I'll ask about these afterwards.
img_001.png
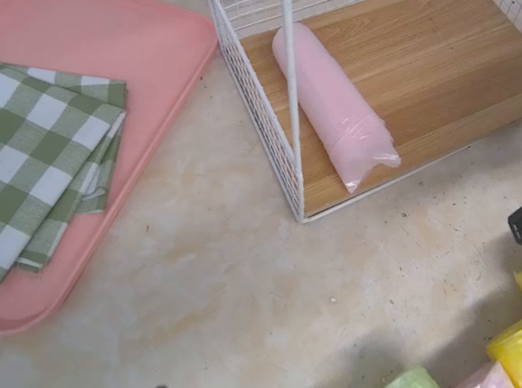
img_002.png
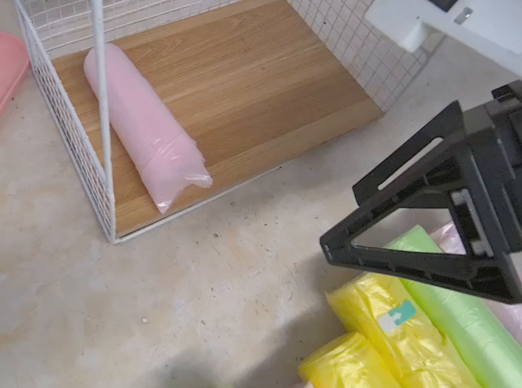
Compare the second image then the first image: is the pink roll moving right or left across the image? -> right
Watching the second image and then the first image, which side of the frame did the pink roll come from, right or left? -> left
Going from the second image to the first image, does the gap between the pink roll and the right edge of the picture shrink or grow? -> shrink
